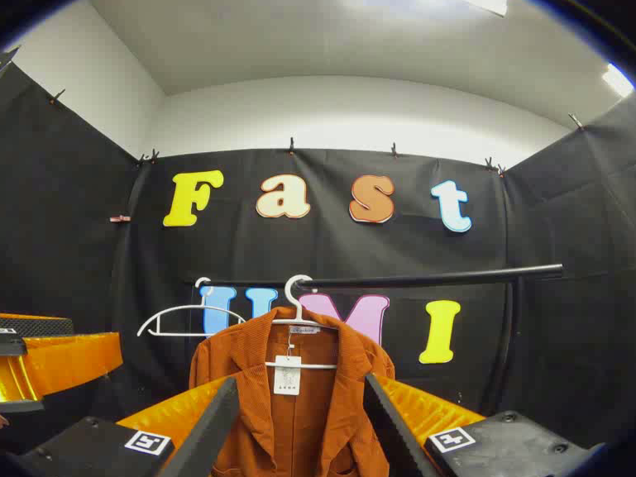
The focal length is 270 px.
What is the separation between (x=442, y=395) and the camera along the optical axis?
82.2 cm

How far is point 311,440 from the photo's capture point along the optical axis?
0.385 m

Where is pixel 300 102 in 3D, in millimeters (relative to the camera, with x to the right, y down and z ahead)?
(-110, -1194, 1774)

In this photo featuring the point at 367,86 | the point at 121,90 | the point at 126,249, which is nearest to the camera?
the point at 126,249

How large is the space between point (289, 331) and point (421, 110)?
209.7 cm

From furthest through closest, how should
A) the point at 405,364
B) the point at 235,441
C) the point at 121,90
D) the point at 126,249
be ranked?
the point at 121,90 → the point at 126,249 → the point at 405,364 → the point at 235,441

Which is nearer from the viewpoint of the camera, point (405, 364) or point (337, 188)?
point (405, 364)

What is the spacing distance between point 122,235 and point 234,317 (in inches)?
27.82

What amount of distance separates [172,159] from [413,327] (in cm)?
144.1

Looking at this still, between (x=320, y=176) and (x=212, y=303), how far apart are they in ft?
2.585

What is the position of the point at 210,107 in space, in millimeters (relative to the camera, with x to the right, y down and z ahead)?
(-834, -1229, 1757)

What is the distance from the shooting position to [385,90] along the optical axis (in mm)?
1863

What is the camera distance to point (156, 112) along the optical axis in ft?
5.633

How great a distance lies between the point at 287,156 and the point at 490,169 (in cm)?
115.1

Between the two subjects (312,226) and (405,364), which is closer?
(405,364)

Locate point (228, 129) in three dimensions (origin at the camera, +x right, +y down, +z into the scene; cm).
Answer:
(-61.3, -89.4, 165.4)

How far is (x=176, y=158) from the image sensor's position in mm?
1175

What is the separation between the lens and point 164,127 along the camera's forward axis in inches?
66.11

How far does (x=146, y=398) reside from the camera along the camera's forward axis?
0.782 m

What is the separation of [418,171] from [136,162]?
57.71 inches

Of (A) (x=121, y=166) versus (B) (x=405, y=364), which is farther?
(A) (x=121, y=166)

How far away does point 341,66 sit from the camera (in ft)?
6.040

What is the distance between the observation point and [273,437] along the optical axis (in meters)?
0.356
